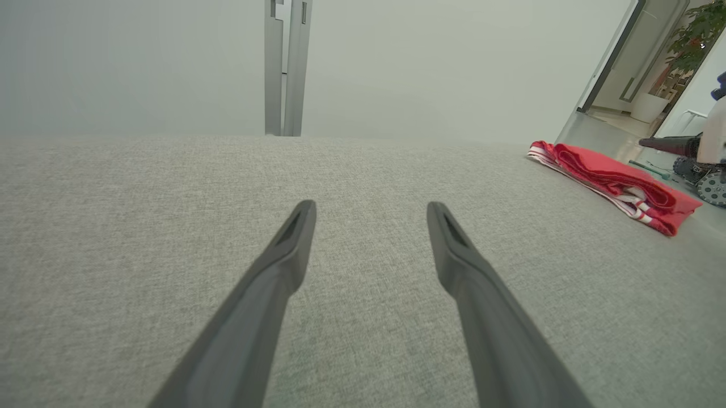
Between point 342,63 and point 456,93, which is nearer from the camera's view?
point 342,63

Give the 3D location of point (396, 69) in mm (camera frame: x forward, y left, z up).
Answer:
(633, -77, 288)

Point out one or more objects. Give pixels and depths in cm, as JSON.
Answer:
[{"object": "pale wall", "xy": [426, 68], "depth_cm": 65.8}, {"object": "garment", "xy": [616, 181], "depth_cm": 32.7}]

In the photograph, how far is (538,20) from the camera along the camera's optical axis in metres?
0.69

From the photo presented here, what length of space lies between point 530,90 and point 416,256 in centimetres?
87.7

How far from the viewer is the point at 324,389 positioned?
10.6cm

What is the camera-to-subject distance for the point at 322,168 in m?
0.25

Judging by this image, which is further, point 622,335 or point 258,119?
point 258,119

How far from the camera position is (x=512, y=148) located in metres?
0.46

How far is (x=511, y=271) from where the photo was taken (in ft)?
0.60

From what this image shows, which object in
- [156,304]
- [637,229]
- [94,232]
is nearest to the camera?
[156,304]

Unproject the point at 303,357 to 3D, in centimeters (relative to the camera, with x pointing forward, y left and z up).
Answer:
(11.4, 2.5, -6.9)

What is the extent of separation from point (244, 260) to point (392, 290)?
82 mm

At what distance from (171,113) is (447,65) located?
61.9 centimetres

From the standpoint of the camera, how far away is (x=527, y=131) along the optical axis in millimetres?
926

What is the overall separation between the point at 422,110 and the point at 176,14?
0.55 m

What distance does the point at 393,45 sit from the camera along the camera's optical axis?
59.8cm

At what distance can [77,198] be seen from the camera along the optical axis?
0.16 m
